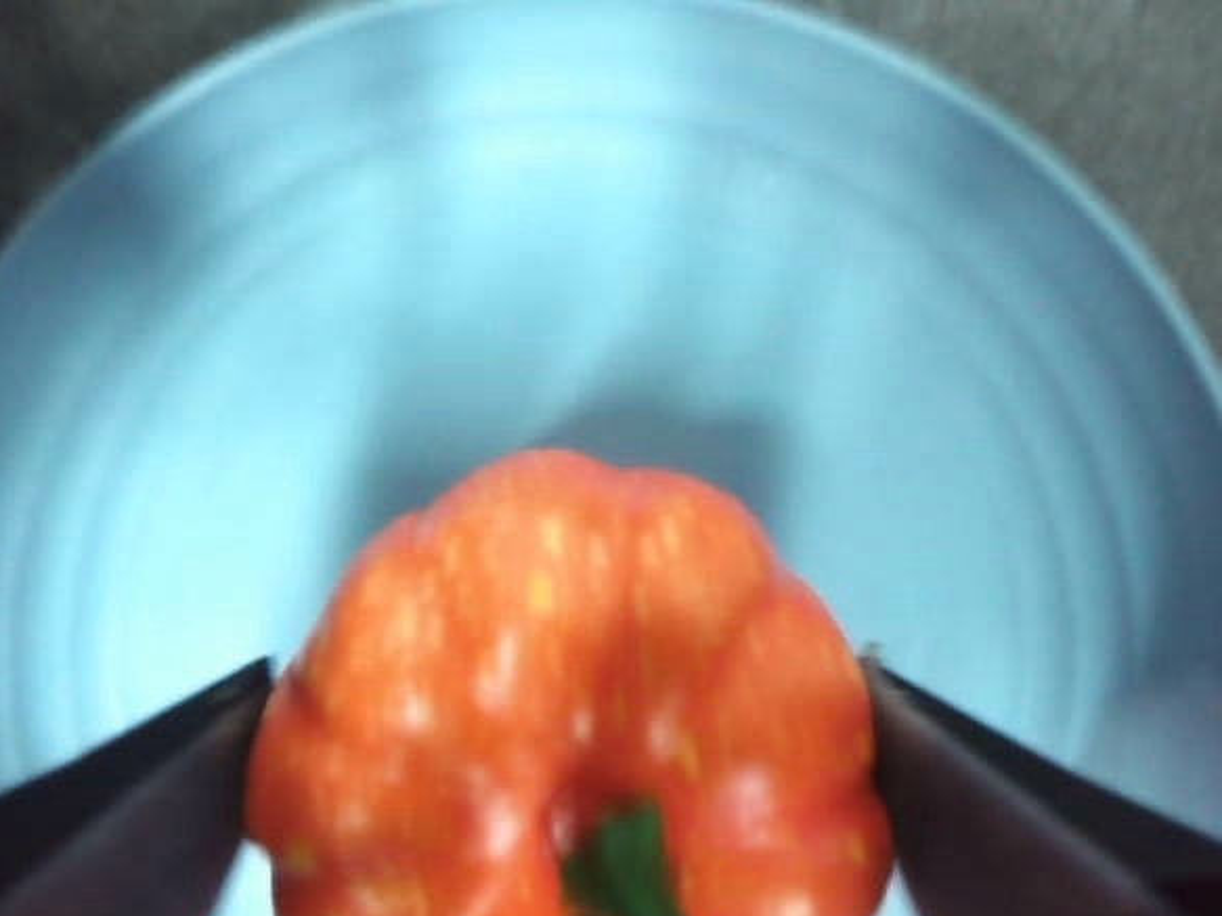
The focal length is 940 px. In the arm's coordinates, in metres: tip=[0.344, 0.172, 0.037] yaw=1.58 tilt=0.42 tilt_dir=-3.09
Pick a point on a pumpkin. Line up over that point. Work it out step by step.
Pumpkin: at (573, 724)
Where the gripper would land: (567, 682)
Offset right in the image ~ 0.001 m
Offset up in the image ~ 0.000 m
Image right, in the arm's axes = (cos(yaw), sin(yaw)) = (cos(1.58), sin(1.58)) = (-0.009, 1.000)
Image up, in the arm's axes = (-sin(yaw), cos(yaw)) = (-1.000, -0.009)
Move = offset right * image right + offset up * image up = 0.001 * (-0.009, 1.000) + 0.000 * (-1.000, -0.009) = (0.000, 0.001) m
Target = tip + move = (0.344, 0.172) + (0.000, 0.001) = (0.344, 0.173) m
Distance to move = sqrt(0.000**2 + 0.001**2) = 0.001 m
Already lined up (within 0.02 m)? 0.001 < 0.02, so yes
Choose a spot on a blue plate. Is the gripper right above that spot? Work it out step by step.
Blue plate: at (512, 275)
Where the gripper would land: (567, 682)
Offset right in the image ~ -0.010 m
Offset up in the image ~ 0.064 m
Image right, in the arm's axes = (cos(yaw), sin(yaw)) = (cos(1.58), sin(1.58)) = (-0.009, 1.000)
Image up, in the arm's axes = (-sin(yaw), cos(yaw)) = (-1.000, -0.009)
Move = offset right * image right + offset up * image up = -0.010 * (-0.009, 1.000) + 0.064 * (-1.000, -0.009) = (-0.064, -0.011) m
Target = tip + move = (0.344, 0.172) + (-0.064, -0.011) = (0.280, 0.161) m
Distance to move = sqrt((-0.064)**2 + (-0.011)**2) = 0.065 m
Lined up (within 0.02 m)? 0.065 >= 0.02, so no
